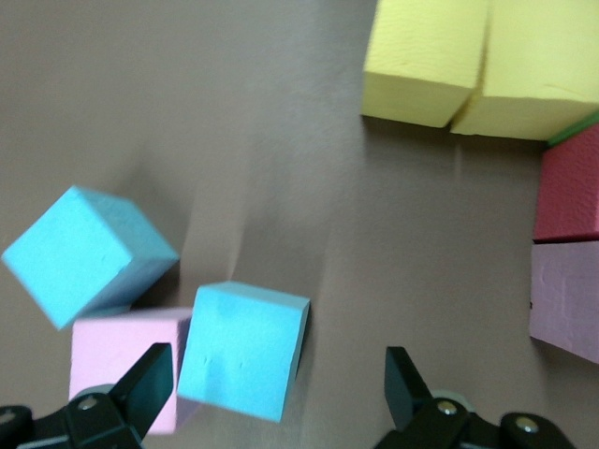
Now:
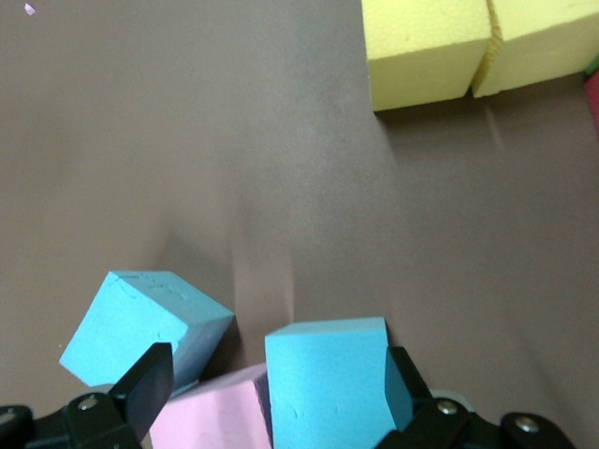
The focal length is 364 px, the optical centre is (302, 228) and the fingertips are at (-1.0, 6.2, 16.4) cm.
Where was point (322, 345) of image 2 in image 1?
[246, 308]
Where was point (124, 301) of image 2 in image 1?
[78, 220]
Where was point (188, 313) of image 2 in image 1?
[135, 247]
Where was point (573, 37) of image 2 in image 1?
[542, 111]
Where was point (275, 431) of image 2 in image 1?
[183, 368]
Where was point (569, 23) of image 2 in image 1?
[540, 100]
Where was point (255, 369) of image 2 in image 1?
[183, 311]
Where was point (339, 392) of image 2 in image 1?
[248, 352]
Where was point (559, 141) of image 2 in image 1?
[505, 195]
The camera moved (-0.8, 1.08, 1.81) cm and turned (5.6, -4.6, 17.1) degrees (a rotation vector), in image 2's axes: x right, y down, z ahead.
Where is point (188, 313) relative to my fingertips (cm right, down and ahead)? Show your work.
Same point in image 1: (135, 247)
Lens distortion: small, but there's too little parallax to triangulate reliably
Depth by eye ≈ 20.4 cm
Right of the camera = (x - centre x) × depth / focal length = (188 - 302) × 20.4 / 364 = -6.4 cm
Down from the camera = (y - centre y) × depth / focal length = (313 - 228) × 20.4 / 364 = 4.8 cm
Offset = (right, down, depth) - fingertips = (-6.4, 4.8, 20.4) - (-1.0, 6.2, 16.4) = (-5.4, -1.4, 4.0) cm
Between the fingers? no
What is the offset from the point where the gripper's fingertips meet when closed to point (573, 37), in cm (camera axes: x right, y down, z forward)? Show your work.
Same point in image 1: (542, 111)
Lens distortion: small
Without the rotation = (542, 111) rotated by (-5.6, 4.6, -17.1) degrees = (534, 74)
Parallax in x = 534 - 573 = -39 px
Pixels from centre = 534 - 302 = 232 px
Depth = (focal length × move right - pixels from centre × move ahead) / parallax = (364 × (-0.8) - 232 × 1.81) / (-39) = (-291.2 - 419.92) / (-39) = -711.12 / (-39) = 18.2 cm
Right of the camera ≈ 13.7 cm
Down from the camera ≈ -9.6 cm
Offset = (right, down, depth) - fingertips = (13.7, -9.6, 18.2) - (-1.0, 6.2, 16.4) = (14.7, -15.8, 1.8) cm
Between the fingers? no
